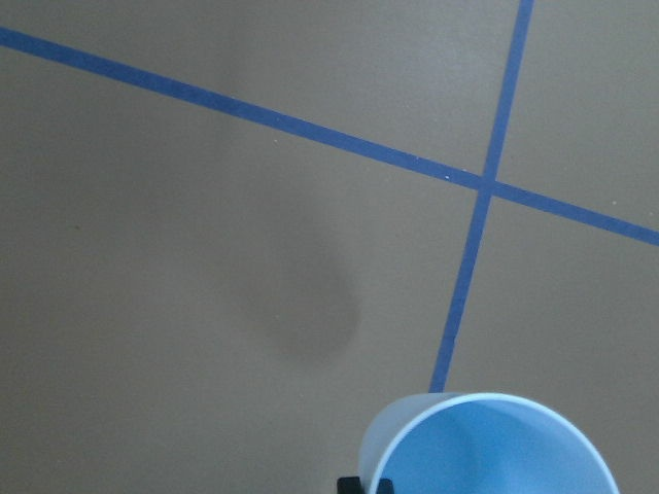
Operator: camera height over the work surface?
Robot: 28.8 cm.
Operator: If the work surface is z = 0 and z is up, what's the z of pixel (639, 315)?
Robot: 0.0 cm.
